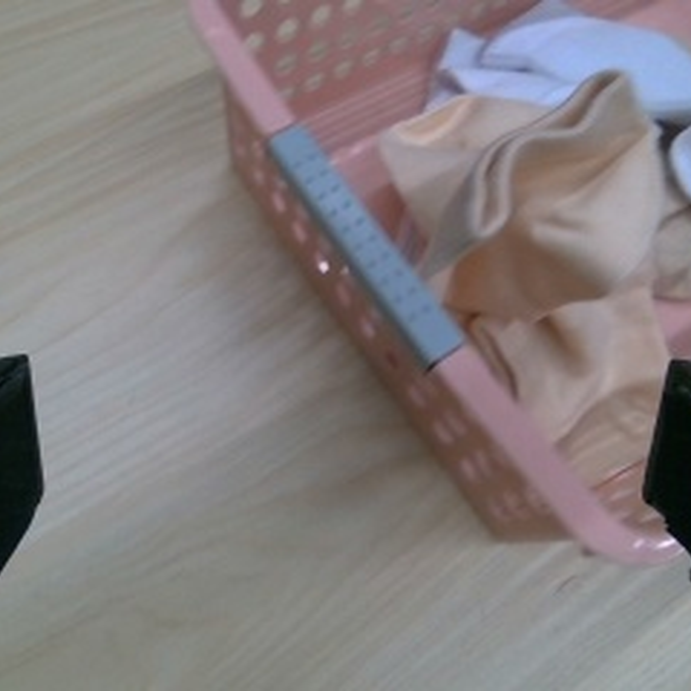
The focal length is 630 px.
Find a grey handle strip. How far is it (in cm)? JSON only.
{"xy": [410, 309], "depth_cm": 16.0}
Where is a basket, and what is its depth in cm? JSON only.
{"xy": [323, 64], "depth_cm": 25.8}
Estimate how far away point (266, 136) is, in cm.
17.8
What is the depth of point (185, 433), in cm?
22.9
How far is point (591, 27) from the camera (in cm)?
28.8
